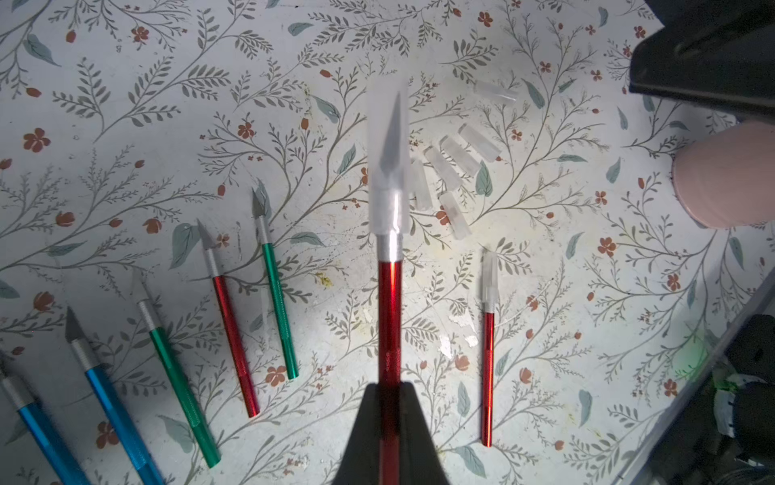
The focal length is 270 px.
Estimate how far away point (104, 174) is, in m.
0.200
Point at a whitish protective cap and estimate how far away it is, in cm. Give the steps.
Position in the image: (448, 201)
Edges: (443, 192), (464, 237)
Apparent span = √((464 − 443)² + (237 − 192)²) = 50 px
Actual span ≈ 4.0 cm
Distance from the camera = focal length × actual span ÷ apparent span = 270 × 4.0 ÷ 50 = 21.6 cm
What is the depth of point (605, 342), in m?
0.245
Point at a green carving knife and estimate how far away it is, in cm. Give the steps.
Position in the image: (143, 302)
Edges: (133, 279), (216, 464)
Apparent span = √((216 − 133)² + (464 − 279)²) = 203 px
Actual span ≈ 13.0 cm
Distance from the camera = focal length × actual span ÷ apparent span = 270 × 13.0 ÷ 203 = 17.3 cm
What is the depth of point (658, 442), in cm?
23.7
